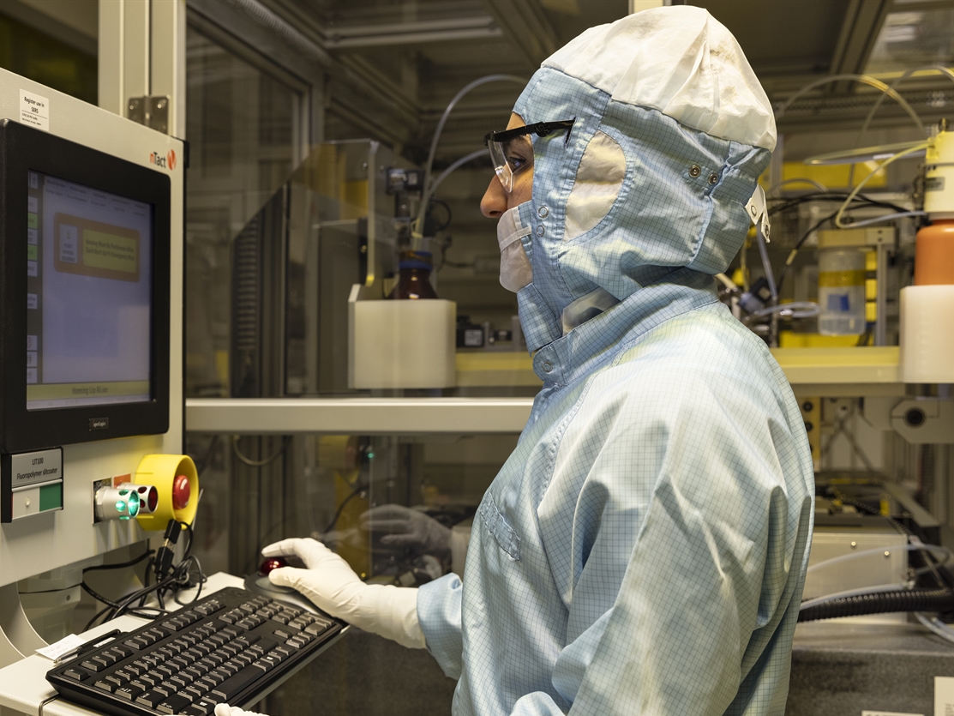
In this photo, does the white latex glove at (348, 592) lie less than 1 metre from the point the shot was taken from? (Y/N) N
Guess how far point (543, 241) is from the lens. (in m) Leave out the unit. 1.22
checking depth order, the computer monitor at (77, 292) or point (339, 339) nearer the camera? computer monitor at (77, 292)
